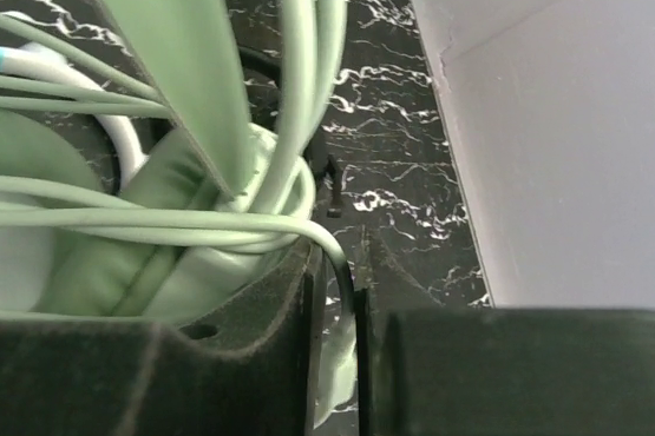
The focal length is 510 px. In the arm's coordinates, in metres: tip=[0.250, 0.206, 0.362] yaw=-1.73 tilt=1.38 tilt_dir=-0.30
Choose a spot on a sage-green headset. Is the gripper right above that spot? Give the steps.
Sage-green headset: pixel (208, 212)
Spot straight below the gripper: (89, 358)
Error right in the image ≈ -0.038 m, after correcting for the viewing angle (in raw pixels, the point is right of the landing spot)
Error up in the image ≈ 0.000 m
Image right, in the arm's axes = (cos(yaw), sin(yaw)) = (cos(-1.73), sin(-1.73)) = (-0.159, -0.987)
Image up, in the arm's axes = (-sin(yaw), cos(yaw)) = (0.987, -0.159)
Move = error right · image right + error up · image up = -0.038 · (-0.159, -0.987) + 0.000 · (0.987, -0.159) = (0.006, 0.038) m
New position = tip + move = (0.250, 0.206) + (0.006, 0.038) = (0.256, 0.244) m
Length of the move = √(0.006² + 0.038²) = 0.038 m
Lined up (within 0.02 m)? 0.038 ≥ 0.02, so no
